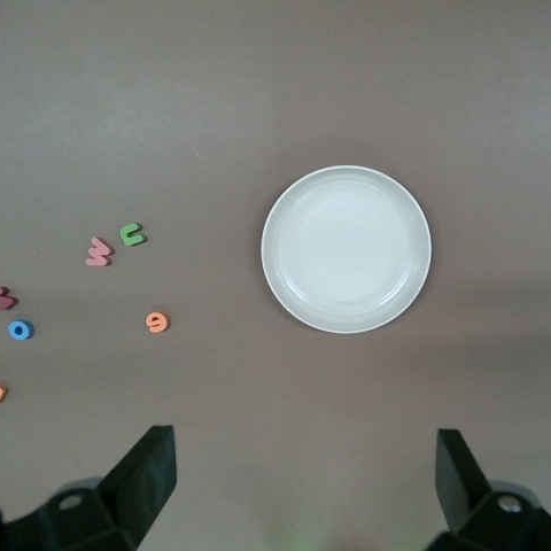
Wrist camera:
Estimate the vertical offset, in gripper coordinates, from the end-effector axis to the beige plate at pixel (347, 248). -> 5.1 cm up
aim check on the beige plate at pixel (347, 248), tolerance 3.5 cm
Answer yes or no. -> No
